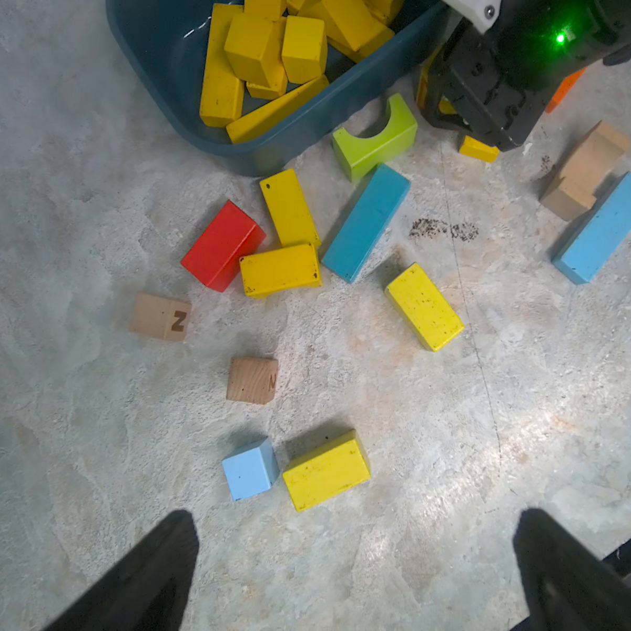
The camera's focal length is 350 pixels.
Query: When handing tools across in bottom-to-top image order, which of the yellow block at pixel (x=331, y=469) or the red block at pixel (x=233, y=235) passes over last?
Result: the red block
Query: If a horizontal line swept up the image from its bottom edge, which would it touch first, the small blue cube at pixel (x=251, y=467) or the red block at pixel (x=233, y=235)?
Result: the small blue cube
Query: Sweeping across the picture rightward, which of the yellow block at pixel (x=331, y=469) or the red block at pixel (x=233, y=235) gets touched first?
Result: the red block
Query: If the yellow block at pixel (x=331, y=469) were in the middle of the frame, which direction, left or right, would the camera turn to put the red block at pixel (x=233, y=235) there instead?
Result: left
